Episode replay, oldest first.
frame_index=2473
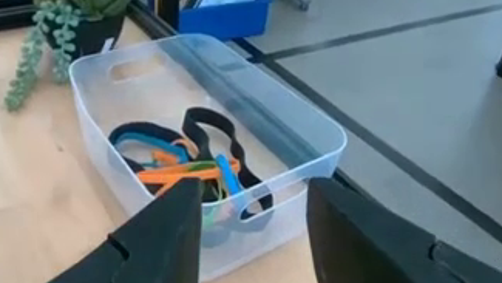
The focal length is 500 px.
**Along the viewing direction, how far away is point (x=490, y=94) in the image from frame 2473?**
7.6 feet

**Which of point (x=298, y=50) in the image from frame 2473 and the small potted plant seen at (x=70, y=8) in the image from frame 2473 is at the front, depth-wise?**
the small potted plant seen at (x=70, y=8) in the image from frame 2473

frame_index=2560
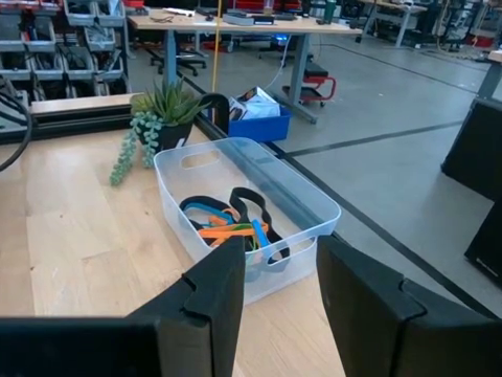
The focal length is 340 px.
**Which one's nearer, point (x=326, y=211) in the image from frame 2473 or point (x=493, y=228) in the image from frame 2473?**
point (x=326, y=211) in the image from frame 2473

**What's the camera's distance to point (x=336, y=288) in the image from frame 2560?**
0.3 feet

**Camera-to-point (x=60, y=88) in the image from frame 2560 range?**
6.5 feet

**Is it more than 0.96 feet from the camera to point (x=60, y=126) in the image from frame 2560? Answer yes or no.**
yes

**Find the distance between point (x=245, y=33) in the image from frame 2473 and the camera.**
8.3 feet

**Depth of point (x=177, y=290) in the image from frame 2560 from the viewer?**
0.2 feet

